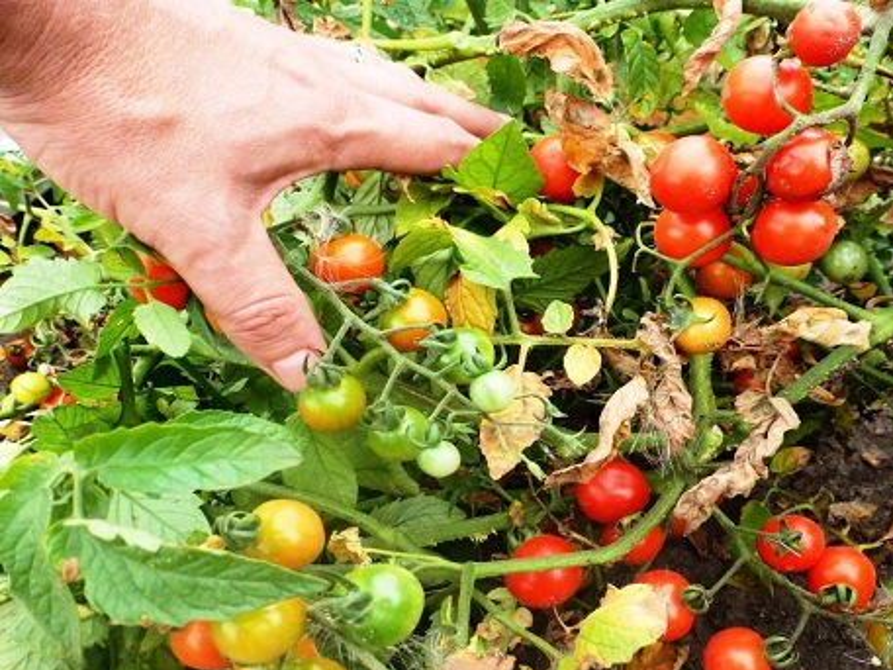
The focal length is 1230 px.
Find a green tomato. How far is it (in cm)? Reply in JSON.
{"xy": [386, 604], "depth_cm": 34.2}
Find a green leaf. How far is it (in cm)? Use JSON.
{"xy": [179, 580], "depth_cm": 30.7}
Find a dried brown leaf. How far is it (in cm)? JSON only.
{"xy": [561, 51], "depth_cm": 41.4}
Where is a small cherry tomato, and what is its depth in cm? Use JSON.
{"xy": [545, 578], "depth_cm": 42.1}
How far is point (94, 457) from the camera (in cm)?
32.9
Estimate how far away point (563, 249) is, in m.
0.464
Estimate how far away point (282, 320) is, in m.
0.401
